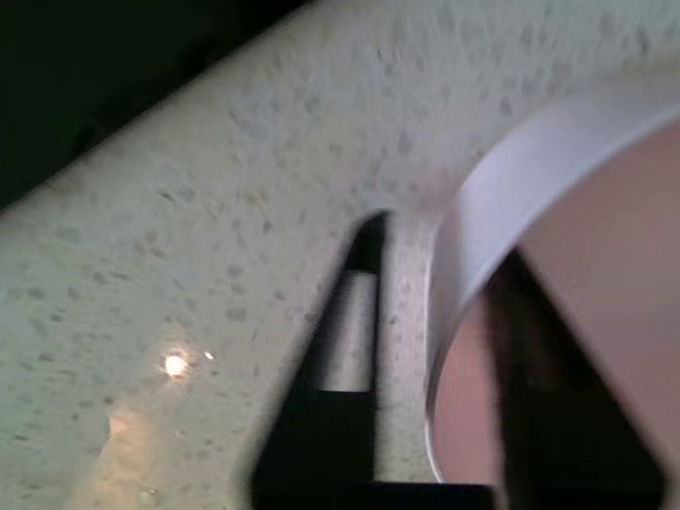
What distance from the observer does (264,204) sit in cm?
12.8

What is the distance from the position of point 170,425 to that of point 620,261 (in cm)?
14.2

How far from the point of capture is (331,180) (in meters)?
0.127

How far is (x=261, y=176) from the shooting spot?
0.125 meters

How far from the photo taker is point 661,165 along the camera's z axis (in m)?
0.138

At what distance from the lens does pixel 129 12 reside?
0.350 ft

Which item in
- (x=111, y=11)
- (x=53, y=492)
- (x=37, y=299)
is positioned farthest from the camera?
(x=53, y=492)

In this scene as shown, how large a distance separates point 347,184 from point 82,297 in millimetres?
71

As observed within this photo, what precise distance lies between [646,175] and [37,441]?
18.7 cm

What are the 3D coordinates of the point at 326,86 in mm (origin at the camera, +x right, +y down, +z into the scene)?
(-2, -36, 116)

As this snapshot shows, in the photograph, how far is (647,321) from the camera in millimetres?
156

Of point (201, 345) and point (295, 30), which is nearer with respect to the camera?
point (295, 30)

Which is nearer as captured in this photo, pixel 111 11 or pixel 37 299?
pixel 111 11

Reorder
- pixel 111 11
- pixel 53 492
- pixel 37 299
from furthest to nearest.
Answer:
pixel 53 492, pixel 37 299, pixel 111 11

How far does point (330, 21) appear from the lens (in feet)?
0.357

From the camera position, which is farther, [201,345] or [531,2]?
[201,345]

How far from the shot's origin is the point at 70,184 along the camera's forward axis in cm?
12.2

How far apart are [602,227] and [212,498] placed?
0.493ft

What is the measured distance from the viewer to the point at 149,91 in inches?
4.39

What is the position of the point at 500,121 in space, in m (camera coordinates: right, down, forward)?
(0.039, -0.032, 0.125)

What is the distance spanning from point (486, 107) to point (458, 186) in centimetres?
2.0

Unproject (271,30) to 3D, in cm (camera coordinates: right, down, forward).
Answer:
(-1.3, -4.5, 10.9)

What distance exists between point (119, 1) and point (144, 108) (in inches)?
0.80
